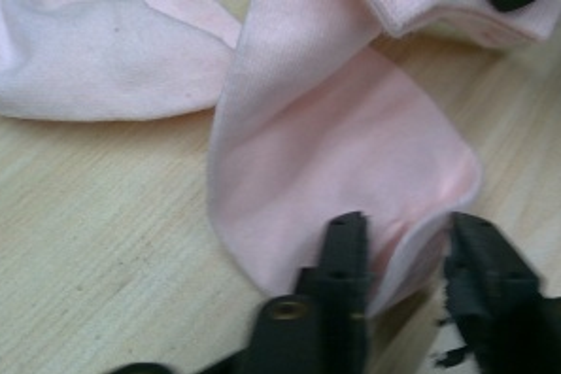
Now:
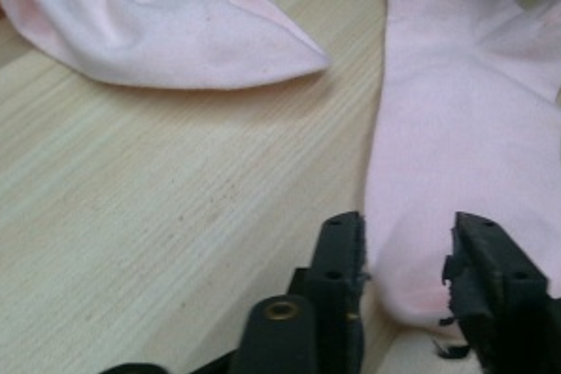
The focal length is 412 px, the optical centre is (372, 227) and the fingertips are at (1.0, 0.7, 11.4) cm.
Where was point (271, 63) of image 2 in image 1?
[196, 86]
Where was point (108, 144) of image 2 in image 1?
[2, 190]
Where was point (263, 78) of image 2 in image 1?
[186, 104]
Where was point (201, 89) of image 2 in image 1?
[111, 121]
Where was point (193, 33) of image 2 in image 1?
[97, 49]
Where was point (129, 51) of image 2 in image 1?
[14, 77]
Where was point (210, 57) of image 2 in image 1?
[118, 81]
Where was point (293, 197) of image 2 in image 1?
[222, 259]
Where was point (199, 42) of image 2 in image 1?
[103, 61]
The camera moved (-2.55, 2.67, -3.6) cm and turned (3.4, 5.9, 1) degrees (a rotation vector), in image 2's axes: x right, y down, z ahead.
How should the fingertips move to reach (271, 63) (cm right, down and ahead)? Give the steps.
Match in image 1: (196, 86)
Lens distortion: small
Corrected for the turn = (196, 86) rotated by (-3.4, -5.9, -1) degrees = (145, 110)
Parallax in x = 145 − 271 = -126 px
Pixels from centre = 145 − 372 = -227 px
Depth = (focal length × move right − pixels from centre × move ahead) ÷ parallax = (412 × (-2.55) − (-227) × (-3.6)) ÷ (-126) = (-1050.6 − 817.2) ÷ (-126) = -1867.8 ÷ (-126) = 14.8 cm
Right of the camera = (x − centre x) × depth ÷ focal length = (271 − 372) × 14.8 ÷ 412 = -3.6 cm
Down from the camera = (y − centre y) × depth ÷ focal length = (63 − 227) × 14.8 ÷ 412 = -5.9 cm
Offset = (right, down, depth) − fingertips = (-3.6, -5.9, 14.8) − (1.0, 0.7, 11.4) = (-4.6, -6.6, 3.4) cm
Between the fingers? no
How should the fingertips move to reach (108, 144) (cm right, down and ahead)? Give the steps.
Match in image 1: (2, 190)
Lens distortion: small
Corrected for the turn = (2, 190) rotated by (-3.4, -5.9, -1) degrees = (-82, 219)
Parallax in x = -82 − 108 = -190 px
Pixels from centre = -82 − 372 = -454 px
Depth = (focal length × move right − pixels from centre × move ahead) ÷ parallax = (412 × (-2.55) − (-454) × (-3.6)) ÷ (-190) = (-1050.6 − 1634.4) ÷ (-190) = -2685 ÷ (-190) = 14.1 cm
Right of the camera = (x − centre x) × depth ÷ focal length = (108 − 372) × 14.1 ÷ 412 = -9.0 cm
Down from the camera = (y − centre y) × depth ÷ focal length = (144 − 227) × 14.1 ÷ 412 = -2.8 cm
Offset = (right, down, depth) − fingertips = (-9.0, -2.8, 14.1) − (1.0, 0.7, 11.4) = (-10.0, -3.5, 2.7) cm
Between the fingers? no
